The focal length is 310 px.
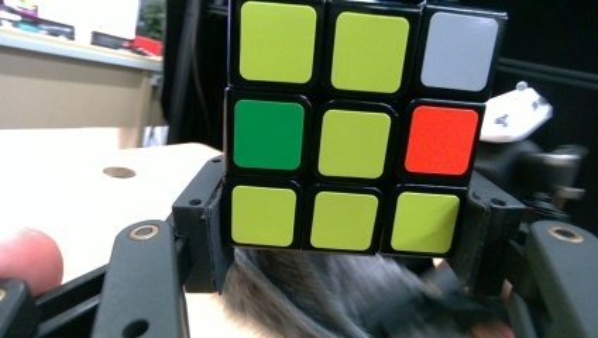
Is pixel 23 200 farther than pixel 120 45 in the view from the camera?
No

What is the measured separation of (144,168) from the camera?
1.629ft

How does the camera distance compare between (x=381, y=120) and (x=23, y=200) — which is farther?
(x=23, y=200)

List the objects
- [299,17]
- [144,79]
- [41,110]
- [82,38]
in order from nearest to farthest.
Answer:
[299,17], [41,110], [82,38], [144,79]

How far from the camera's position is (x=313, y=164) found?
7.6cm

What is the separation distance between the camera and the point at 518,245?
0.07 m

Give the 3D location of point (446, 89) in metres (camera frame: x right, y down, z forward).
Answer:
(0.034, -0.019, 0.071)

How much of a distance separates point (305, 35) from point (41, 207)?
1.272 feet

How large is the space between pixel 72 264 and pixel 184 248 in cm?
26.6

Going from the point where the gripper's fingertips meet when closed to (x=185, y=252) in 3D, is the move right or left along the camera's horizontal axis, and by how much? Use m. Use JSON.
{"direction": "left", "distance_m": 0.036}

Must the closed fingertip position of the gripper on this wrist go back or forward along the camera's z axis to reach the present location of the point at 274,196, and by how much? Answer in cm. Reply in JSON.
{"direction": "back", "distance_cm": 3.3}

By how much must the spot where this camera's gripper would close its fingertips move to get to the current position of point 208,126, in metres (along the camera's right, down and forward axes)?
(-0.466, -0.218, 1.433)

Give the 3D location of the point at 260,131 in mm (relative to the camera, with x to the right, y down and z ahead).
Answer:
(-9, -9, 74)

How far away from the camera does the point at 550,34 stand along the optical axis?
881mm

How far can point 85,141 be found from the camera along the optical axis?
5.104 ft

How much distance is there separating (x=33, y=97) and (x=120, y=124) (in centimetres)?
42.4

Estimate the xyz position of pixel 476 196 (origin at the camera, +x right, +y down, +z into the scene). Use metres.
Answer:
(0.045, 0.007, 0.077)

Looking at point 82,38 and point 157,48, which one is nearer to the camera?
point 82,38

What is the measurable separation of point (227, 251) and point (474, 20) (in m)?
0.09

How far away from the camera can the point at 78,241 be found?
0.960 feet

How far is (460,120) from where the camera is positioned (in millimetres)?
72

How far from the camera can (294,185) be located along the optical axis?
0.08 m

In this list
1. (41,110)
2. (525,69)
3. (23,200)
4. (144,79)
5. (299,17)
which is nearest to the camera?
(299,17)

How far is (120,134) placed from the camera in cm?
170.6

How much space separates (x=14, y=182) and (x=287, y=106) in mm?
440

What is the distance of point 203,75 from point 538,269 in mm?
1567

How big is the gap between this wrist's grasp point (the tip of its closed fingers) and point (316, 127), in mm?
40
